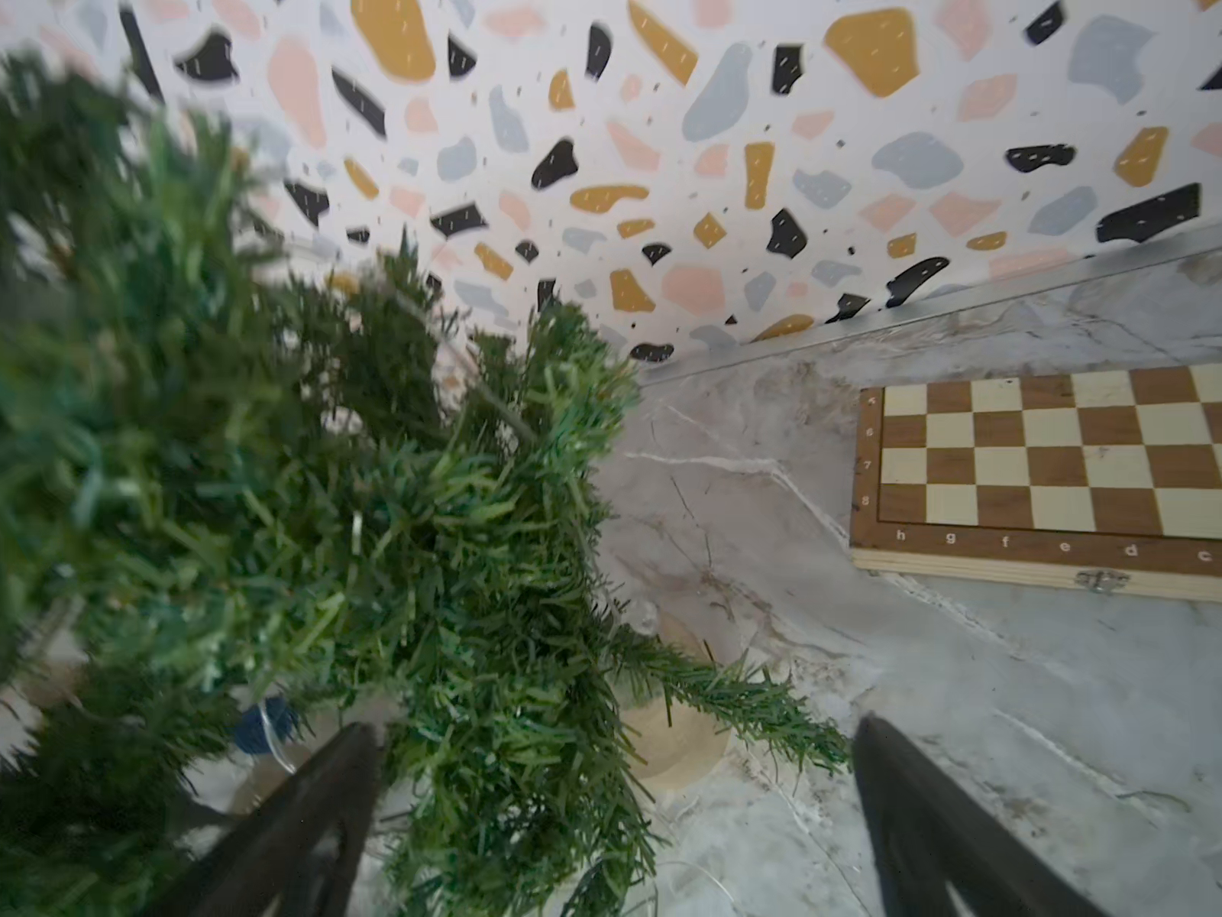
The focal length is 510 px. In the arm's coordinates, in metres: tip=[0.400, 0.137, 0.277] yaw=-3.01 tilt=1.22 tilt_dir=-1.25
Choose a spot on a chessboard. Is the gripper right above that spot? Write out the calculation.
Chessboard: pixel (1174, 482)
Going straight down, the gripper lands at: (837, 867)
Error right in the image ≈ 0.209 m
Error up in the image ≈ 0.143 m
Image right, in the arm's axes = (cos(yaw), sin(yaw)) = (cos(-3.01), sin(-3.01)) = (-0.991, -0.131)
Image up, in the arm's axes = (-sin(yaw), cos(yaw)) = (0.131, -0.991)
Move = error right × image right + error up × image up = 0.209 × (-0.991, -0.131) + 0.143 × (0.131, -0.991) = (-0.188, -0.169) m
Target = tip + move = (0.400, 0.137) + (-0.188, -0.169) = (0.212, -0.032) m
Distance to move = √((-0.188)² + (-0.169)²) = 0.253 m
Lined up (within 0.02 m)? 0.253 ≥ 0.02, so no
